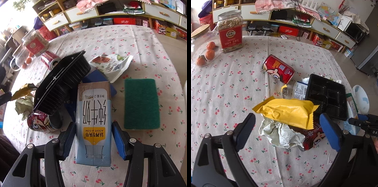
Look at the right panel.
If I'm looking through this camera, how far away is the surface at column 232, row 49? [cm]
About 25.6 centimeters
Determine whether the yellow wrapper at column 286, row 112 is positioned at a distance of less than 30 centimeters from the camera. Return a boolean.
True
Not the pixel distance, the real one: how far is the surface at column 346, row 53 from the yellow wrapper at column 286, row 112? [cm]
About 188.3 centimeters
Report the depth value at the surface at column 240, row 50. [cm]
About 27.0 centimeters
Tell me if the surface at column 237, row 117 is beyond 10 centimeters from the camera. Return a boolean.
True
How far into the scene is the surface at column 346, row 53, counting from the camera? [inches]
About 51.6 inches
